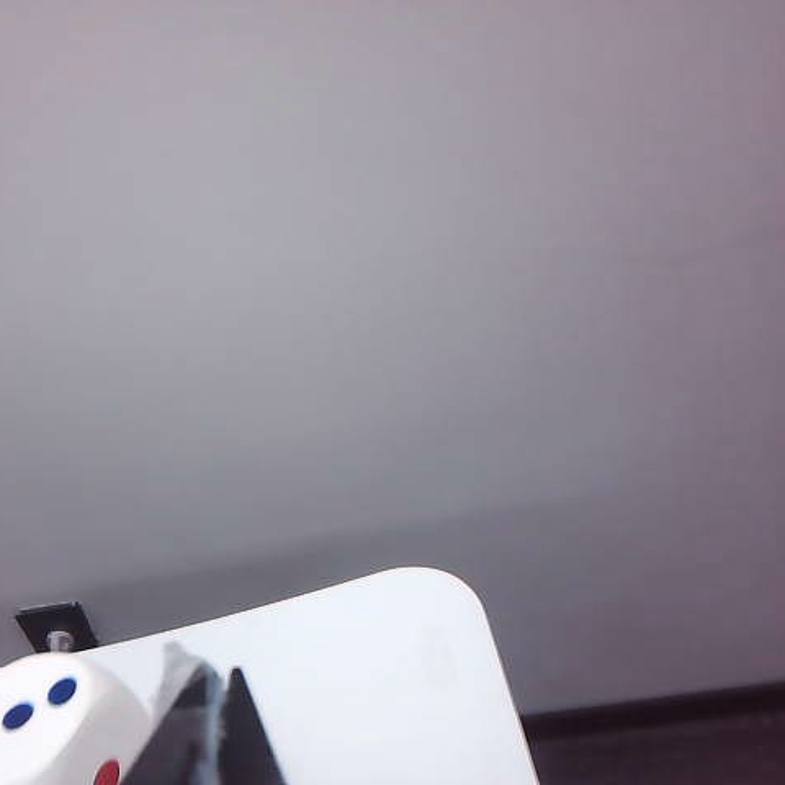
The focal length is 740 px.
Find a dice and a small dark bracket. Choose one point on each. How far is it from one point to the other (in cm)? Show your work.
Dice: pixel (51, 726), depth ≈ 37.0 cm
Small dark bracket: pixel (53, 625), depth ≈ 99.4 cm
Offset in the image plane ≈ 24.4 cm
Depth offset = 99.4 - 37.0 = 62.4 cm
Total distance = √(offset in the image plane² + depth offset²) = √(24.4² + 62.4²) = 67.0 cm
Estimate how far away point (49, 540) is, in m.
0.921
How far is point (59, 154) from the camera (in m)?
0.682
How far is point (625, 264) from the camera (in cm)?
73.2
